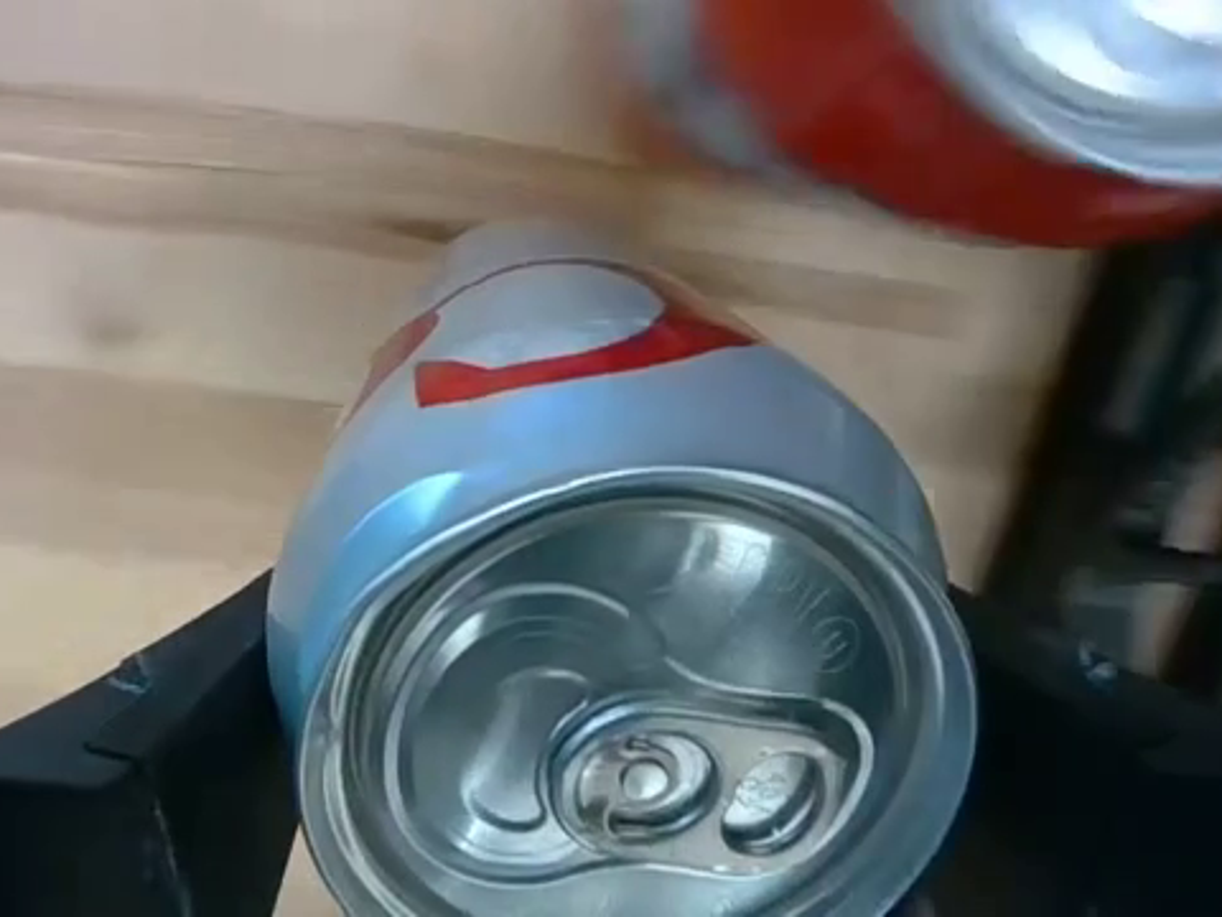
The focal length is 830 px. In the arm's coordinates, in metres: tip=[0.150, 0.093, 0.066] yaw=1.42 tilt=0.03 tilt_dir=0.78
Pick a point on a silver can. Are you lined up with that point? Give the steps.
Silver can: pixel (619, 666)
Spot straight below the gripper: (601, 598)
Gap right in the picture: about -0.003 m
Gap up in the picture: about 0.014 m (measured in the arm's xy plane; from this camera angle, the point appears below the landing spot)
Picture right, in the arm's axes = (cos(yaw), sin(yaw)) = (cos(1.42), sin(1.42)) = (0.150, 0.989)
Picture up, in the arm's axes = (-sin(yaw), cos(yaw)) = (-0.989, 0.150)
Move = gap right * picture right + gap up * picture up = -0.003 * (0.150, 0.989) + 0.014 * (-0.989, 0.150) = (-0.014, -0.001) m
Target = tip + move = (0.150, 0.093) + (-0.014, -0.001) = (0.136, 0.092) m
Length of the move = sqrt((-0.014)^2 + (-0.001)^2) = 0.014 m
Lined up (within 0.02 m)? 0.014 < 0.02, so yes
